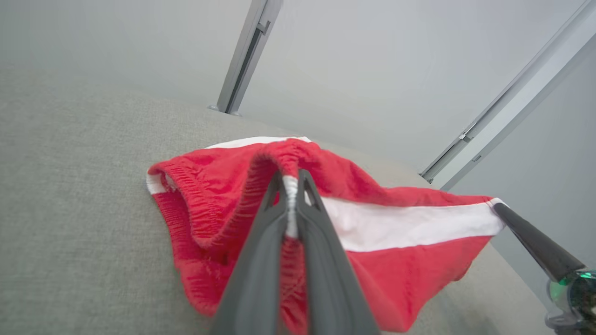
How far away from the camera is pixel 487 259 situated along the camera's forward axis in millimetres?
412

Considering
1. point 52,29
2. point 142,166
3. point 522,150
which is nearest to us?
point 142,166

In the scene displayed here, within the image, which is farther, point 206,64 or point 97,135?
point 206,64

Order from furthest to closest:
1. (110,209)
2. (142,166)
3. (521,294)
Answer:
(521,294) → (142,166) → (110,209)

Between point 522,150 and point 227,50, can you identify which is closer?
point 227,50

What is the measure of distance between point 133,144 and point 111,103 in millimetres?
86

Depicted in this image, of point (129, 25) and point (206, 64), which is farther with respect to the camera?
point (206, 64)

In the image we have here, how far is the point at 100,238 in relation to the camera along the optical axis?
0.150m

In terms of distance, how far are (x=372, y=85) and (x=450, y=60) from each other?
28.6cm

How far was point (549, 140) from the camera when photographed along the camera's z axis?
2.600 ft

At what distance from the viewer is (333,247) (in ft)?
0.220

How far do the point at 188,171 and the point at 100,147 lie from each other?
0.092 metres

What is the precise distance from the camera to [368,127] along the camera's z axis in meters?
0.862

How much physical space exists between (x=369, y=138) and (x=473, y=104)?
46.2 cm

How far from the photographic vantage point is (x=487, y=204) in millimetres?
251

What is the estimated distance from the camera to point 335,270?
2.42 inches

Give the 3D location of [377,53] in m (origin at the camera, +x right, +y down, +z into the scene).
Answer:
(0.243, -0.324, 0.686)

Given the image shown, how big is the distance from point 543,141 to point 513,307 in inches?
31.60

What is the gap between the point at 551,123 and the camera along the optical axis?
795mm

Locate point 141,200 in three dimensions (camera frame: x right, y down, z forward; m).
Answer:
(-0.128, 0.033, 0.185)

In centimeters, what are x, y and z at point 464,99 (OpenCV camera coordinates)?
(66.5, -24.2, 88.7)

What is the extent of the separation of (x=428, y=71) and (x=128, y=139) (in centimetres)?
86.8

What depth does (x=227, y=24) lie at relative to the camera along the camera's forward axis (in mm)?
535
